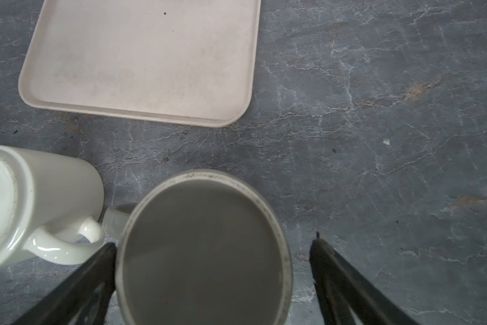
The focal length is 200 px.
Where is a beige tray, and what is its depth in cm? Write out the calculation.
Pixel: (143, 45)
Opposite edges: (36, 25), (255, 48)
Size in the image = √((255 − 36)² + (48 − 25)²) = 220 px
Physical size ≈ 26.9 cm
Distance from the camera = focal length × physical size ÷ size in the image = 200 × 26.9 ÷ 220 = 24.5 cm
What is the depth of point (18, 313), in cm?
19.9
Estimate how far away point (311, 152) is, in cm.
19.8
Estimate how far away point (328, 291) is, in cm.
8.2
